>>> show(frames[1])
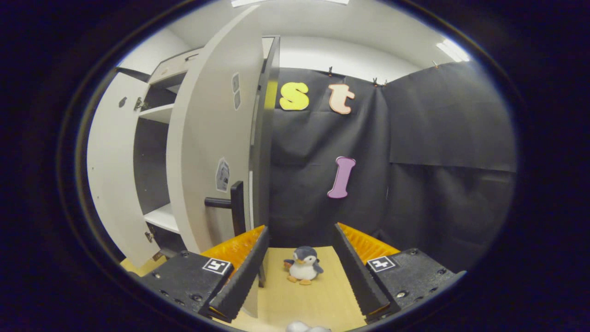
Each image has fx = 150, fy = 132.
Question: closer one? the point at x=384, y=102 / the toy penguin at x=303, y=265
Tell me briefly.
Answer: the toy penguin at x=303, y=265

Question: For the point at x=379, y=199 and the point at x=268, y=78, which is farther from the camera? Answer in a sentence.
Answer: The more distant is the point at x=379, y=199.

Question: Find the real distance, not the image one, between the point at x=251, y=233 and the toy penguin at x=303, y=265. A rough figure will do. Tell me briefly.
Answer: Approximately 22 in.

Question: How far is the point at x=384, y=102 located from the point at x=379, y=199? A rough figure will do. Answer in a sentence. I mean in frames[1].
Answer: I get 32 in.

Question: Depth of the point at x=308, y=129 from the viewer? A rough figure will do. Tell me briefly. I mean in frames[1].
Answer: Roughly 35 in from the viewpoint.

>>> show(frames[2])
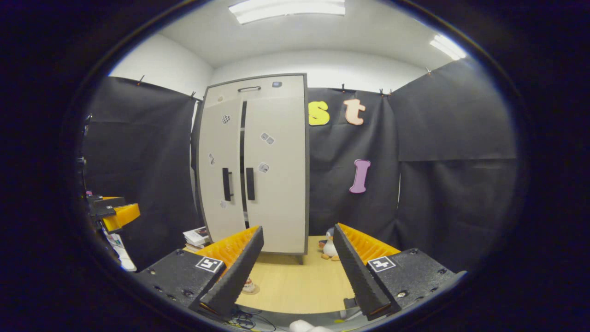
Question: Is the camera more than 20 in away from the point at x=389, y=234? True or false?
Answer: True

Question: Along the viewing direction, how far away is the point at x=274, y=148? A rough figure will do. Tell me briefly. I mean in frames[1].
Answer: Approximately 35 in.

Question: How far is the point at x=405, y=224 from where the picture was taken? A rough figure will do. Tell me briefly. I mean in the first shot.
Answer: 28 in, roughly.

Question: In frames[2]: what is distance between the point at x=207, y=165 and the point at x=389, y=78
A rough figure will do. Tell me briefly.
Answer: Somewhere around 72 in.

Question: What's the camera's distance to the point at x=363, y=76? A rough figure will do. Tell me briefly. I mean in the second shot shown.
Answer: Looks like 43 in.

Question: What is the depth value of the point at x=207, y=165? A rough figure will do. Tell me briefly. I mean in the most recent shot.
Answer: Close to 24 in.

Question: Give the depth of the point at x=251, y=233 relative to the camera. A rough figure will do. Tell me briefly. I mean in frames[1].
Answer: 5 in from the camera.

